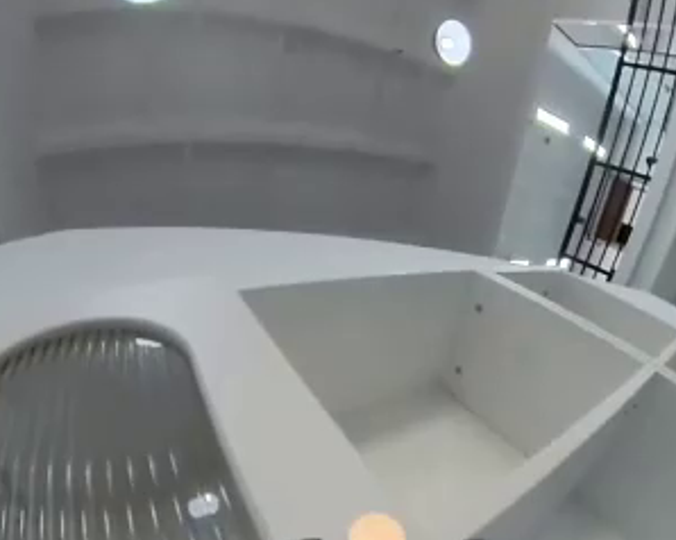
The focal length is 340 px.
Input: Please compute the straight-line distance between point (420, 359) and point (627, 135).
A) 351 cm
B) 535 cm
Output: B)
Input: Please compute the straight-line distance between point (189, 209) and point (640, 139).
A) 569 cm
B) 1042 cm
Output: A)
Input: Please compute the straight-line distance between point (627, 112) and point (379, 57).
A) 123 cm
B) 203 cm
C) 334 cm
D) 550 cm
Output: C)
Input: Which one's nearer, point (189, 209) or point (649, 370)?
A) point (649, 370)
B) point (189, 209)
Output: A)
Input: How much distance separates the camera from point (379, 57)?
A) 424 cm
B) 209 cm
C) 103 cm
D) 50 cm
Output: A)
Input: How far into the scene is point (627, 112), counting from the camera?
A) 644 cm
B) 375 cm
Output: B)
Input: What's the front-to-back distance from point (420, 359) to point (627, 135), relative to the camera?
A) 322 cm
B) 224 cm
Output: A)
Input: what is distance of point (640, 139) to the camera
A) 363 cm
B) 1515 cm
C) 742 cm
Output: A)
